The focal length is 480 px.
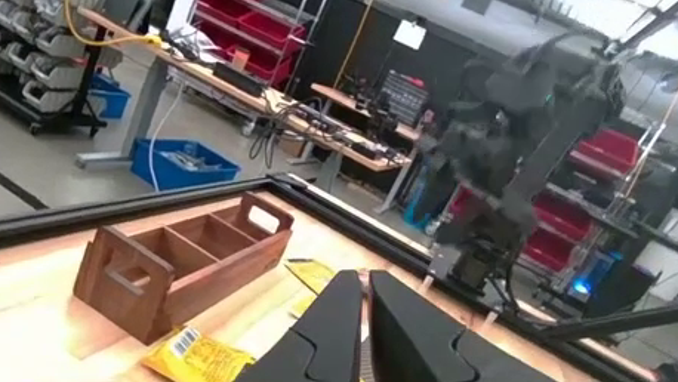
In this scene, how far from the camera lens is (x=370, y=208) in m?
4.43

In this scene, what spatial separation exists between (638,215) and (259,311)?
4205 mm

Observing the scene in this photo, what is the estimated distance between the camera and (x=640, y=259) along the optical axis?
3.65 meters

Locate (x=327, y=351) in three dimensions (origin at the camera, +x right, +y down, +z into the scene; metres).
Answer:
(-0.002, 0.023, 0.067)

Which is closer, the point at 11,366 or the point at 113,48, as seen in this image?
the point at 11,366

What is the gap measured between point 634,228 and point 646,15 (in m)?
1.74

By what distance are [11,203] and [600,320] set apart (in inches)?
86.15

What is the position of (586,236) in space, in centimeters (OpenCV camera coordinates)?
(210.6, 38.8, 412.1)

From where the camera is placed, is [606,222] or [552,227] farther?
[552,227]

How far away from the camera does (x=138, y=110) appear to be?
2912mm

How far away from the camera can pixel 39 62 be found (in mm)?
2655

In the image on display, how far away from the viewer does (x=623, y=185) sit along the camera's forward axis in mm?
4101

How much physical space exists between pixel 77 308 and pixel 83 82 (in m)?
2.96

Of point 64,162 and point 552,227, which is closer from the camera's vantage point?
point 64,162

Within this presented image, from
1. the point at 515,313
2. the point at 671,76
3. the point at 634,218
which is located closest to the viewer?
the point at 515,313

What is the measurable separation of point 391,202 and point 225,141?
1.75 m

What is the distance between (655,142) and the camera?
13.722 ft

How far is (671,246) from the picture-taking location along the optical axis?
11.828 feet

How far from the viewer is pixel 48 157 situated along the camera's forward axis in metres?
2.54

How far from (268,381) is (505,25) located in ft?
16.92

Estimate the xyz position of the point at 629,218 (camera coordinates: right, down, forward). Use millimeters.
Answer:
(2290, 219, 3828)

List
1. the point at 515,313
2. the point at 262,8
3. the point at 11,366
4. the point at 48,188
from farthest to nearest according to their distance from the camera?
the point at 262,8, the point at 48,188, the point at 515,313, the point at 11,366

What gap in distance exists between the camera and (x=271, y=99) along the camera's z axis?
2324 millimetres
